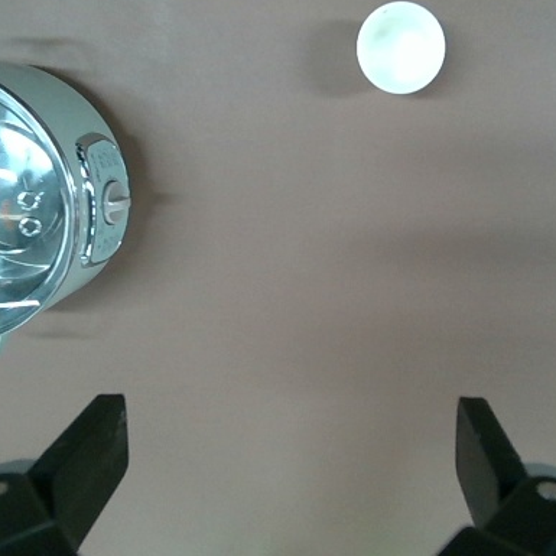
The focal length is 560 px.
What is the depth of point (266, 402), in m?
0.648
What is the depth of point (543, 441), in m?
0.655
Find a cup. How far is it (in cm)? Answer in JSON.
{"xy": [402, 46], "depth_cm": 54.1}
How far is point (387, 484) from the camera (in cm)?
66.8
